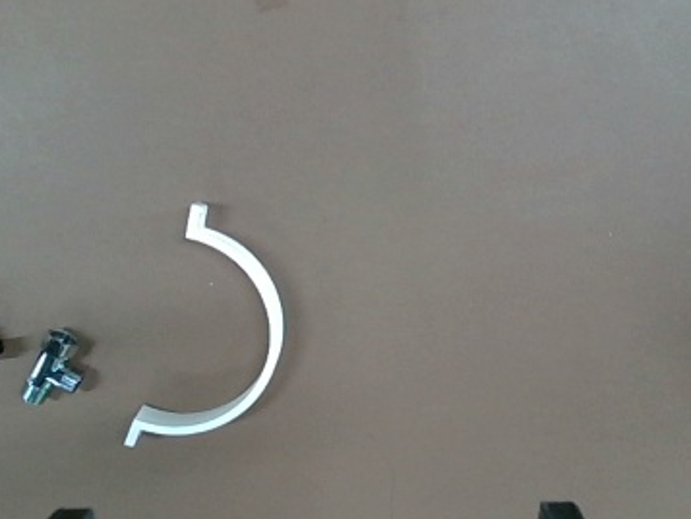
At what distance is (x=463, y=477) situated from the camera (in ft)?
1.970

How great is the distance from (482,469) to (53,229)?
384mm

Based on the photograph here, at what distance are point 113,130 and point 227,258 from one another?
12.8cm

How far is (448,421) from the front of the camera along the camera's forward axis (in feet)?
1.946

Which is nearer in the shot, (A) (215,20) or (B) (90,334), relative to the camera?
(A) (215,20)

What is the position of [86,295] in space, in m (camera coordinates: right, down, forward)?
(-0.200, 0.027, 0.585)

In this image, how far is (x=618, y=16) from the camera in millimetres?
540

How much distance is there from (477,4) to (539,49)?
0.056m

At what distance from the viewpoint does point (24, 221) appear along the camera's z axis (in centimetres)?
57.7

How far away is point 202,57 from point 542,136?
0.260 m

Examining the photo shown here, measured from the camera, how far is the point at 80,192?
57.2 cm

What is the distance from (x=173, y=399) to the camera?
59.6 cm

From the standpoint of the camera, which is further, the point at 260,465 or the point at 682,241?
the point at 260,465

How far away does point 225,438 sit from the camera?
60.0 cm

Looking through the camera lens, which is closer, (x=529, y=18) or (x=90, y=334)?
(x=529, y=18)

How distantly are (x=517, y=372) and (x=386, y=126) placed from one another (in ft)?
0.710

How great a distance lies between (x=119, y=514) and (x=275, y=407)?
15.6cm

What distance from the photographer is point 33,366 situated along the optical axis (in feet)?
1.950

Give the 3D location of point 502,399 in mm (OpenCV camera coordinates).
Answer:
(123, 110, 589)

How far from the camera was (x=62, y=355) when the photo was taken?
0.581 metres

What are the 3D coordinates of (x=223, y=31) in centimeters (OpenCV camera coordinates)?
(-8.9, -16.8, 55.0)
